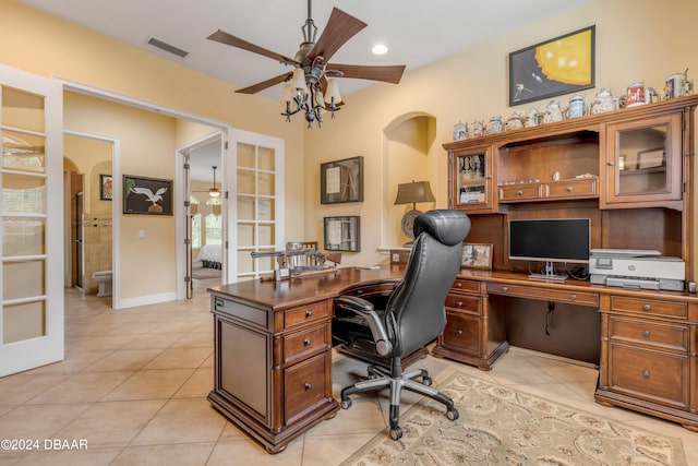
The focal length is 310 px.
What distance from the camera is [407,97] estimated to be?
3.60m

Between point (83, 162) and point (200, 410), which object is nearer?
point (200, 410)

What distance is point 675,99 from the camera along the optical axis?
77.0 inches

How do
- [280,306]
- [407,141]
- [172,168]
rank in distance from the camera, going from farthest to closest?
[172,168]
[407,141]
[280,306]

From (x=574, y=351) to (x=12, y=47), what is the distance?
5.25 m

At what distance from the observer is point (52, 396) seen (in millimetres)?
2129

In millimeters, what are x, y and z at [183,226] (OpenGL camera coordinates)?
(-2655, 105, -5020)

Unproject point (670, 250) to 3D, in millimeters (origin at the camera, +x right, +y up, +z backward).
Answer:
(2259, -123, -2197)

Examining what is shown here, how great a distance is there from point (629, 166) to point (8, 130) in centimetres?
470

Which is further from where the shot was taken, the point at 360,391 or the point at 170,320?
the point at 170,320

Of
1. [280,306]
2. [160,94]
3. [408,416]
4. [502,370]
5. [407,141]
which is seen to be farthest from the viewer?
[407,141]

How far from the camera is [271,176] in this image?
435 cm

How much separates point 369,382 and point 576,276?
1.82 meters

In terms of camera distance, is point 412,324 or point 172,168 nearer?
point 412,324

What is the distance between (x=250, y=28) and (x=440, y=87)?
1965 mm

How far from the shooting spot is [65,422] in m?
1.84

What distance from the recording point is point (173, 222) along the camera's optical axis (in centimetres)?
499

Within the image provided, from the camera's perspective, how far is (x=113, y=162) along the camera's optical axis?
4.46m

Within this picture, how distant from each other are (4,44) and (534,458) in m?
4.57

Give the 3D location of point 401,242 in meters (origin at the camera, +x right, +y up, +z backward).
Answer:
(0.68, -0.13, -4.04)

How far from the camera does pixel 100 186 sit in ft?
17.6

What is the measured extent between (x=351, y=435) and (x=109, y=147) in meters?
6.15

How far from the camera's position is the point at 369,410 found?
199 centimetres
